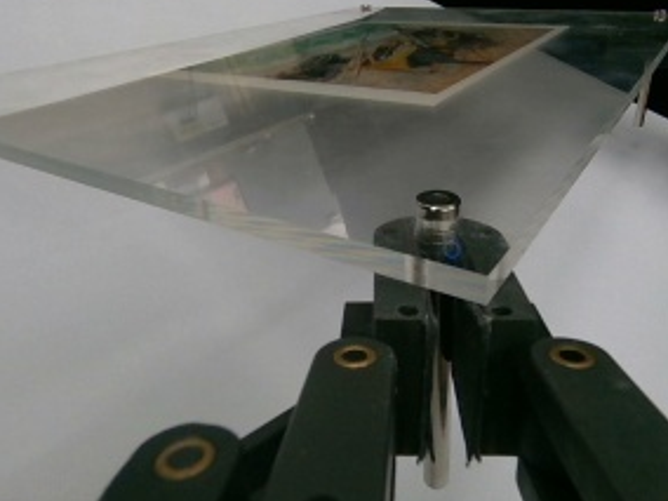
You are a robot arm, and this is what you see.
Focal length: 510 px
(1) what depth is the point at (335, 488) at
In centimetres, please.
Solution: 5.0 cm.
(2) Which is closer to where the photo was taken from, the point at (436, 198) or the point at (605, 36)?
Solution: The point at (436, 198).
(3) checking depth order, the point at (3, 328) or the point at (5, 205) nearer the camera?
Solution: The point at (3, 328).
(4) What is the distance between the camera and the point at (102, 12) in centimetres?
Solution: 31.9 cm.
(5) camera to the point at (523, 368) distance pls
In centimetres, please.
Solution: 7.2 cm.
